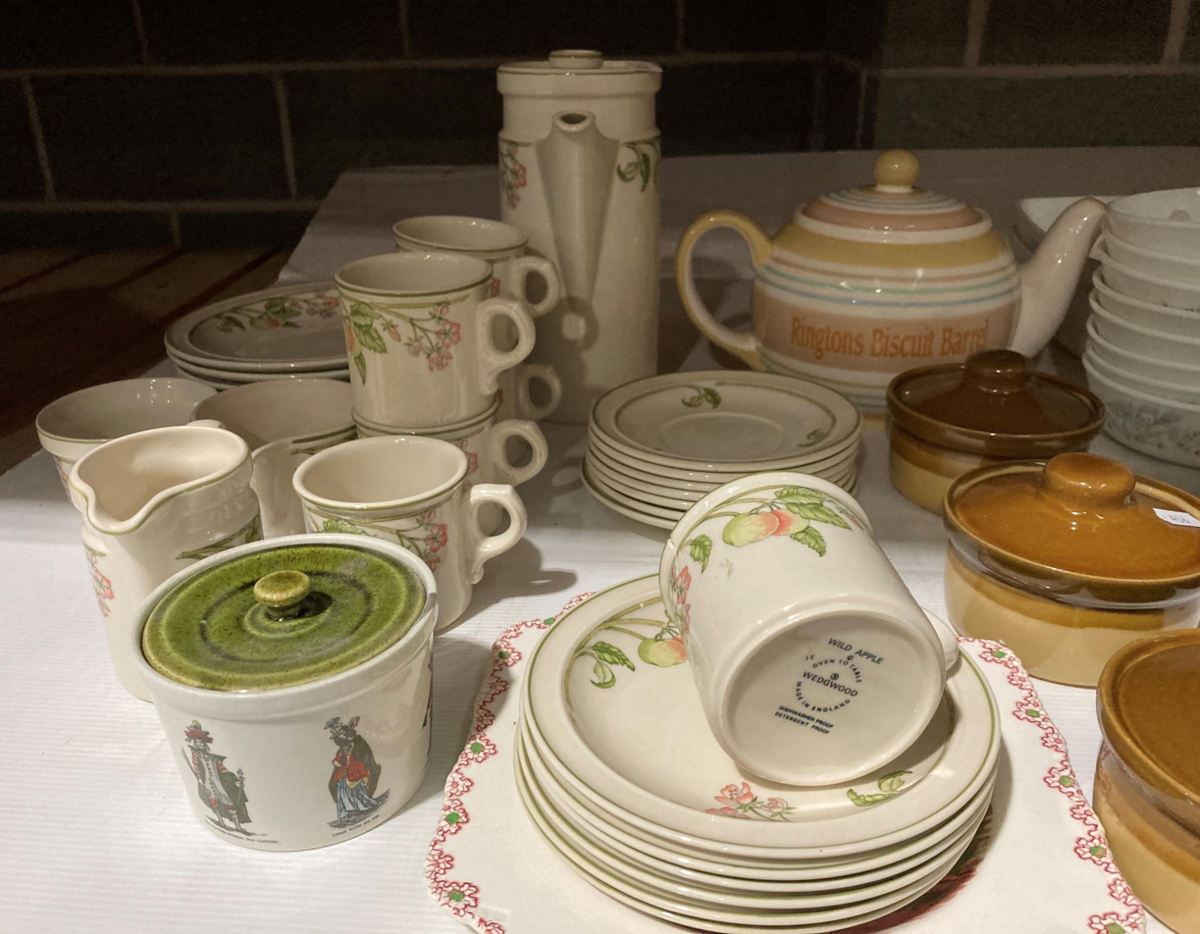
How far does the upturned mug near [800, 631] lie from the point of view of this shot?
552 mm.
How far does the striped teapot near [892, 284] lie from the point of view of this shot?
861 mm.
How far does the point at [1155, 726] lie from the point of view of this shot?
550 mm.
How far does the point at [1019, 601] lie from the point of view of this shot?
659 mm.
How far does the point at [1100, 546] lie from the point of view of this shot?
647 mm.
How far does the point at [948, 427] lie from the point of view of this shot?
769 mm.
